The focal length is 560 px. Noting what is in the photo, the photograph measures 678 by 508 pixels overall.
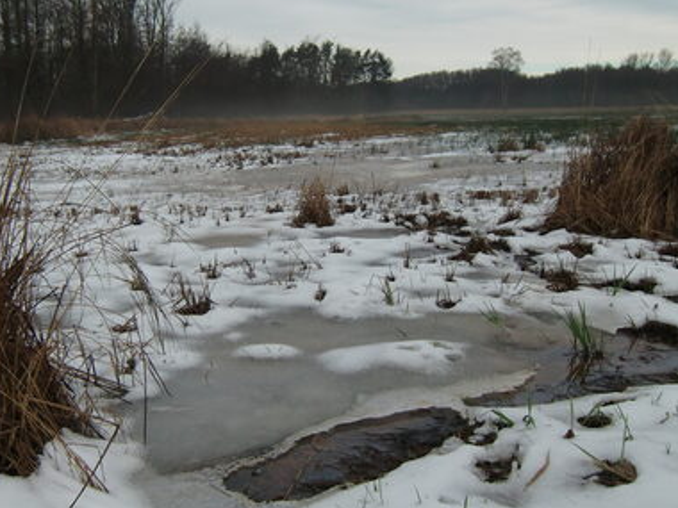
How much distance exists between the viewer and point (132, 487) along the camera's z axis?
5.65ft

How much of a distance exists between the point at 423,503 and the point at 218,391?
1.08m

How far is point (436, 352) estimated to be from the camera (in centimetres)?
274

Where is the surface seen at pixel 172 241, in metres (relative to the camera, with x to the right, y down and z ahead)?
(-1.46, -0.11, 4.81)

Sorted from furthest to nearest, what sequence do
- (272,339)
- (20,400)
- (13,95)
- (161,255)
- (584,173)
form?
(13,95) > (584,173) > (161,255) > (272,339) > (20,400)

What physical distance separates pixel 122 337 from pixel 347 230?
117 inches

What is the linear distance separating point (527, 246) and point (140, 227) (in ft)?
11.7

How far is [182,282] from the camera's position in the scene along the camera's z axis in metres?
3.33

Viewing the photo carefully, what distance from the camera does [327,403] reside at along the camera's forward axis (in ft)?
7.59

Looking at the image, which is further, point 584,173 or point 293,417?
point 584,173

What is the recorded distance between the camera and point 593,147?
17.8 ft

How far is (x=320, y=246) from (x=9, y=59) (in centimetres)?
3069

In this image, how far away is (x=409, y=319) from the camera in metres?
3.16

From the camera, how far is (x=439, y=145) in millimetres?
15845

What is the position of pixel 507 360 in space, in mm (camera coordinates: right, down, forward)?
(773, 495, 2712)

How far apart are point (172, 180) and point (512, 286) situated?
6938mm

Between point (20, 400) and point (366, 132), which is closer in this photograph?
point (20, 400)

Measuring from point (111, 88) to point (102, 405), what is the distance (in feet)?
117

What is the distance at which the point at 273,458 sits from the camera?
6.38 ft

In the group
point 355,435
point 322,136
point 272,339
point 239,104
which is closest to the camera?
point 355,435

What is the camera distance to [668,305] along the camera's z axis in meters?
3.24

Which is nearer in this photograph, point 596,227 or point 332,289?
point 332,289

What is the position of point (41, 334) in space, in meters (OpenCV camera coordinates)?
(-1.07, 0.29, 1.95)
